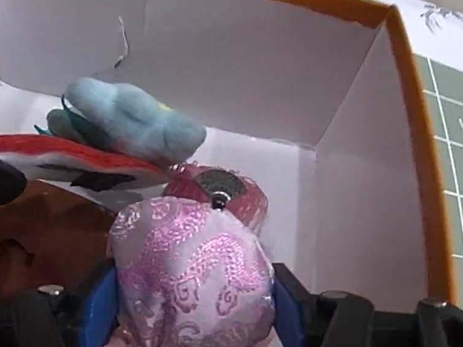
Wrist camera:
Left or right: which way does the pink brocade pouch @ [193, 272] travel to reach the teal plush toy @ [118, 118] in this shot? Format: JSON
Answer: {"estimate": "left"}
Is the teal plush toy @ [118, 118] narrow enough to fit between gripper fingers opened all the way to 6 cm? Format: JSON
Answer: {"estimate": true}
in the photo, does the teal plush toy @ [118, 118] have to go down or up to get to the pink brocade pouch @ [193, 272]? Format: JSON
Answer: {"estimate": "down"}
